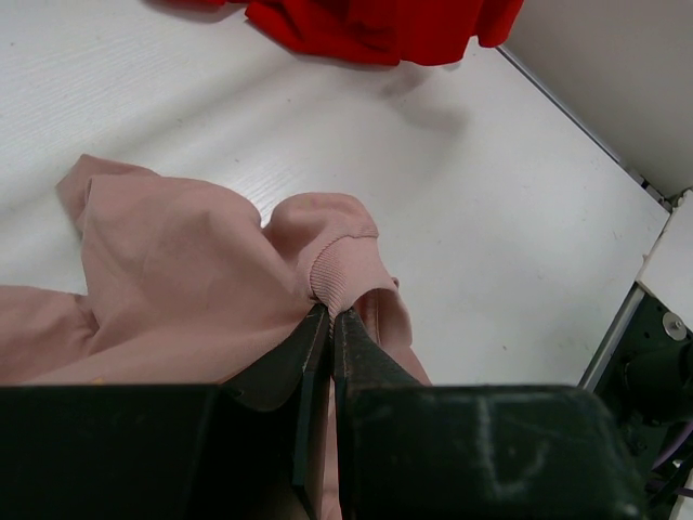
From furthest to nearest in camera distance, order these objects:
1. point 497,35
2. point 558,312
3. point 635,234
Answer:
point 635,234 > point 558,312 > point 497,35

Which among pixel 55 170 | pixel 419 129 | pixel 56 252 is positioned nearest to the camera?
pixel 56 252

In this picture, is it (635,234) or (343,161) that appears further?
(635,234)

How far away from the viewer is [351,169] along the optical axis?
392 mm

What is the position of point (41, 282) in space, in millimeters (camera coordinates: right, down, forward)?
(-208, 11, 283)

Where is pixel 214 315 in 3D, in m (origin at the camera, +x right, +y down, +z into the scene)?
(-0.079, 0.029, 0.250)

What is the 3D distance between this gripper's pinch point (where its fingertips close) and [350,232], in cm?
3.6

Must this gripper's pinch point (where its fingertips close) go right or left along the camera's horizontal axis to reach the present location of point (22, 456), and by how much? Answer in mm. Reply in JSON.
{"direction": "left", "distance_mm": 18}

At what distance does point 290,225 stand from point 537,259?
314 millimetres

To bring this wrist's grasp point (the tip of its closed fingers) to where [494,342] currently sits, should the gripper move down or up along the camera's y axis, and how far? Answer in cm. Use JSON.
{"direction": "down", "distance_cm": 5.1}

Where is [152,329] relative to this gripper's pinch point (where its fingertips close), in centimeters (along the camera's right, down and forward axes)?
(-11.4, 2.3, 10.7)

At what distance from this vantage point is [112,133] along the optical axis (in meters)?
0.335

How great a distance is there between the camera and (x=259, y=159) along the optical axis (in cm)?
36.7

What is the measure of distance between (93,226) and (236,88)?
0.192m

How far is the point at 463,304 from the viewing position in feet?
1.232

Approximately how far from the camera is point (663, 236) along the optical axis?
0.489 metres

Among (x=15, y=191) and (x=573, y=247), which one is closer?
(x=15, y=191)

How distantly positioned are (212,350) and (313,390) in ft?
0.547

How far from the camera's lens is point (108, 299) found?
0.852ft

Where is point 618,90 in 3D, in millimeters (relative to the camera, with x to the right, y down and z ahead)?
(333, -217, 518)

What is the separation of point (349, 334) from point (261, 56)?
38.1 centimetres

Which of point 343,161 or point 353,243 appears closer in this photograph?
point 353,243

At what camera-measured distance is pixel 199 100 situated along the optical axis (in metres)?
0.371

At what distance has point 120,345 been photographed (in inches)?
9.97

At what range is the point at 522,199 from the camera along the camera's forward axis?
445 millimetres

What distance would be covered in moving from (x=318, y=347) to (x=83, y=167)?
28.1 cm

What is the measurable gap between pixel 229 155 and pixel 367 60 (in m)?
0.190
